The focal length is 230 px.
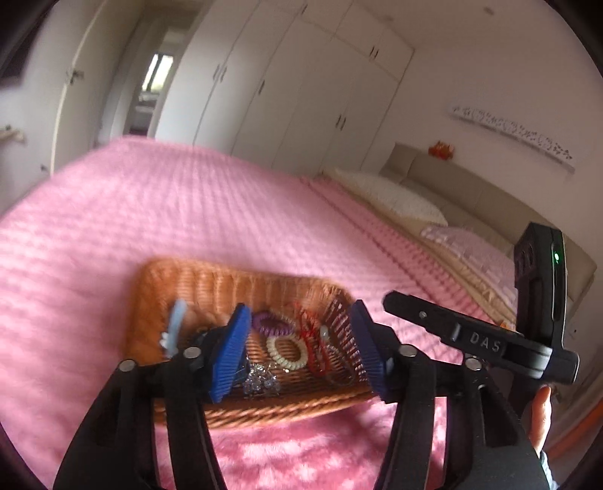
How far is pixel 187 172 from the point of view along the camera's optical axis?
0.700 m

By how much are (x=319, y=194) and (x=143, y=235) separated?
3.270 ft

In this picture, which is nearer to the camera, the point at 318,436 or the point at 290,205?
the point at 318,436

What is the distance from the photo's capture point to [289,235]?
595mm

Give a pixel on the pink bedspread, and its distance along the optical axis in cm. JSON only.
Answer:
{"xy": [189, 211], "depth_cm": 48.1}

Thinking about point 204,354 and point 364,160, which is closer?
point 204,354

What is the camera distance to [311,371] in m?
0.252

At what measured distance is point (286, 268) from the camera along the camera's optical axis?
17.91 inches

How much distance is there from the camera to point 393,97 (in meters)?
2.047

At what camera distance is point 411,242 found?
944 mm

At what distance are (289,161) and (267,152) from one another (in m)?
0.233

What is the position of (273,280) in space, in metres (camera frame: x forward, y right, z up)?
(0.312, -0.038, -0.042)

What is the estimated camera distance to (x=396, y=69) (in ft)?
6.059

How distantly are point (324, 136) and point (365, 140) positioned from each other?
501 mm

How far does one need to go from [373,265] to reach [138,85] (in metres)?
4.061

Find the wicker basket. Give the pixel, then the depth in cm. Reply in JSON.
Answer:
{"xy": [151, 302], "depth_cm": 20.5}

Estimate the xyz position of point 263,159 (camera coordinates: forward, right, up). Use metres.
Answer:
(2.006, -0.352, 0.826)

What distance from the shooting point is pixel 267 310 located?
1.002 ft

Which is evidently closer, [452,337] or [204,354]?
[204,354]
